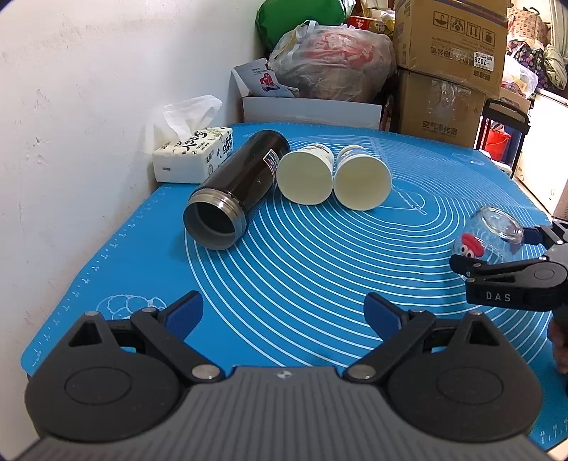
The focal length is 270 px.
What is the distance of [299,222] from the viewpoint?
0.960 ft

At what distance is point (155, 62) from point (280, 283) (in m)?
0.37

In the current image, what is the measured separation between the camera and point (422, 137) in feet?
2.07

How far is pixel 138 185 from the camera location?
344 millimetres

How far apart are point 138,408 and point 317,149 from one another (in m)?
0.32

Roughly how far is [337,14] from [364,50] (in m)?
0.16

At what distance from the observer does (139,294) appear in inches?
8.19

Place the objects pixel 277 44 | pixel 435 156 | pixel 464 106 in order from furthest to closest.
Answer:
pixel 277 44 → pixel 464 106 → pixel 435 156

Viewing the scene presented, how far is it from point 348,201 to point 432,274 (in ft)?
0.43

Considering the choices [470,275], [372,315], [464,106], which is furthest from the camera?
[464,106]

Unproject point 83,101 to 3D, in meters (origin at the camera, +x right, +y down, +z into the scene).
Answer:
(-0.230, -0.150, 0.209)

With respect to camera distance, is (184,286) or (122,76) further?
(122,76)

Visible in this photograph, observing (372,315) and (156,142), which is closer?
(372,315)

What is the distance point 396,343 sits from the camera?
7.2cm

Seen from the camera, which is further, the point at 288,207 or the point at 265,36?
the point at 265,36

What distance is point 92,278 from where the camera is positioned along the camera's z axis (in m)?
0.22

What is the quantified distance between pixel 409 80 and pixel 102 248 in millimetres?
744

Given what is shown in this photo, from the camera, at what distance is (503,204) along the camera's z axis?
1.097 feet

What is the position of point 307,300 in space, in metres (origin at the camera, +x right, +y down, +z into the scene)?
(0.018, 0.055, 0.208)

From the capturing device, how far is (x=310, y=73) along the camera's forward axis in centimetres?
59.7

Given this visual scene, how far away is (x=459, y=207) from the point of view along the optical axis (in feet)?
1.06

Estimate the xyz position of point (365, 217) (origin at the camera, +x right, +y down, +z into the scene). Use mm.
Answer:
(94, -17, 300)

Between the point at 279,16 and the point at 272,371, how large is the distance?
0.88 metres
